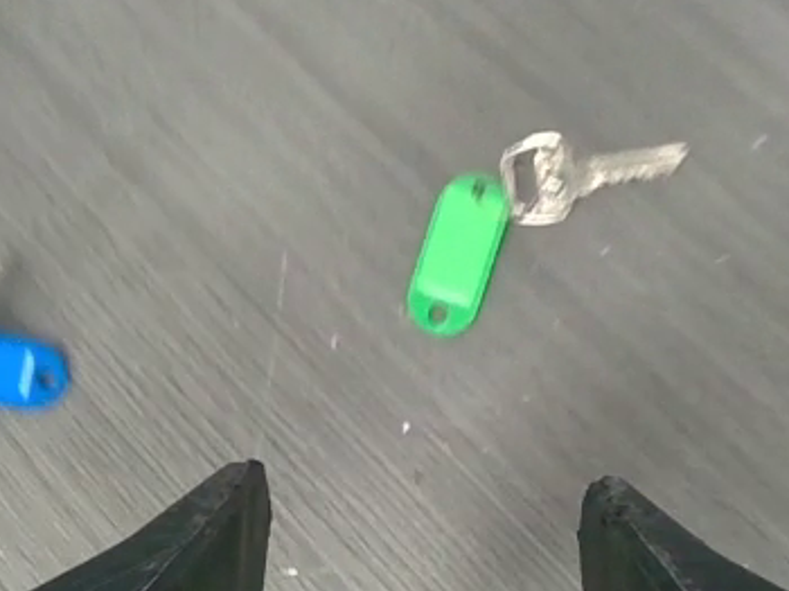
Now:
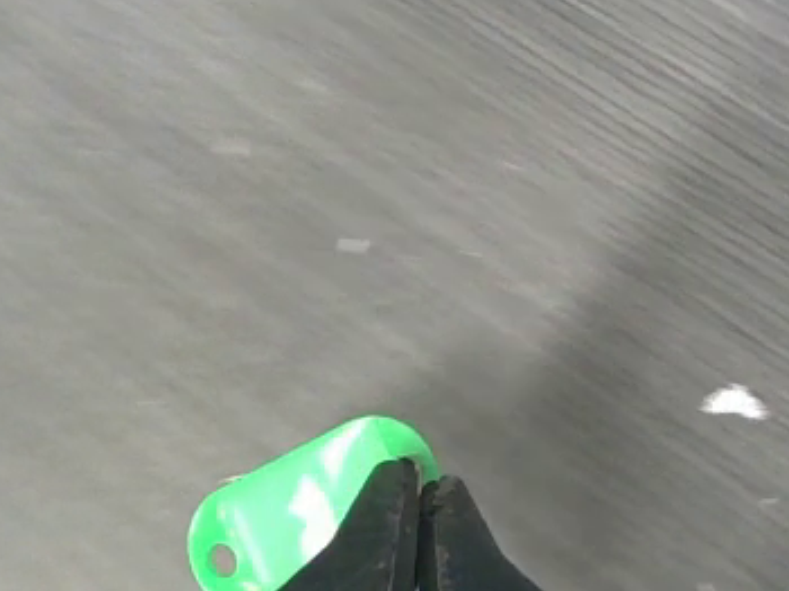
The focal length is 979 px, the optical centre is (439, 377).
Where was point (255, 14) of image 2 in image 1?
[377, 261]
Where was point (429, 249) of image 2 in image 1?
[462, 444]
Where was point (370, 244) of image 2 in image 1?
[423, 431]
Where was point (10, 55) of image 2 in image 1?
[195, 243]
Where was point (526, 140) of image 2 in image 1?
[542, 388]
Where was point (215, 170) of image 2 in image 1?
[325, 356]
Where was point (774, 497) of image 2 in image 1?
out of view
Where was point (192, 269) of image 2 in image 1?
[293, 419]
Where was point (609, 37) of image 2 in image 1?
[608, 335]
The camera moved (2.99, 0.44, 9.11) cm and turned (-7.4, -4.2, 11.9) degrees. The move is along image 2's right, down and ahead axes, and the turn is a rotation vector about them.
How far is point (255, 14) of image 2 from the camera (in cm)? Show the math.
In image 1: (377, 261)
Lens distortion: small
Corrected for the turn = (377, 261) rotated by (7.4, 4.2, -11.9) degrees = (412, 140)
Disparity in x = 412 − 255 = 157 px
Pixels from centre = 412 − 439 = -27 px
Depth = (focal length × move right − pixels from centre × move ahead) ÷ disparity = (979 × 2.99 − (-27) × 9.11) ÷ 157 = (2927.21 − (-245.97)) ÷ 157 = 3173.18 ÷ 157 = 20.2 cm
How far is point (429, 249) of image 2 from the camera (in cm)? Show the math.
In image 1: (462, 444)
Lens distortion: small
Corrected for the turn = (462, 444) rotated by (7.4, 4.2, -11.9) degrees = (534, 305)
Disparity in x = 534 − 429 = 105 px
Pixels from centre = 534 − 439 = 95 px
Depth = (focal length × move right − pixels from centre × move ahead) ÷ disparity = (979 × 2.99 − 95 × 9.11) ÷ 105 = (2927.21 − 865.45) ÷ 105 = 2061.76 ÷ 105 = 19.6 cm
